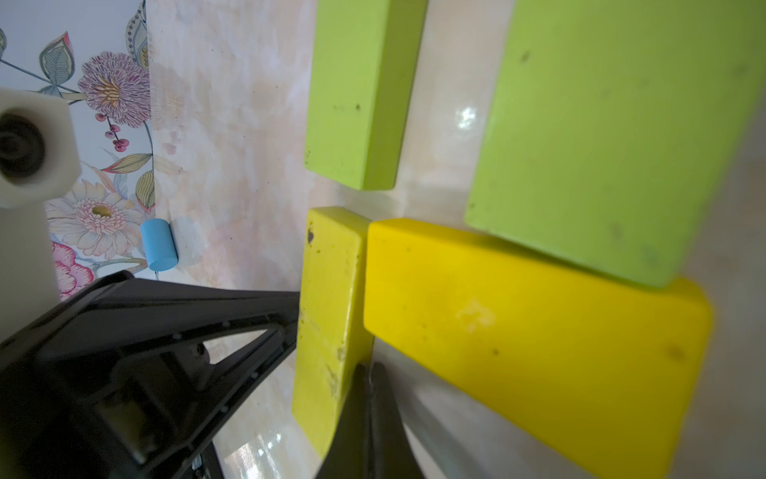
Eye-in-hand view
Q1. I want the one farther from the camera, the long yellow block at [333, 338] or the light blue cylinder.
A1. The light blue cylinder.

Q2. What's your best estimate of how long the light blue cylinder is? Round it.
A2. 0.06 m.

Q3. Estimate the real-world distance between the light blue cylinder at [155, 228] and the long yellow block at [333, 338]. Round it.
A3. 0.36 m.

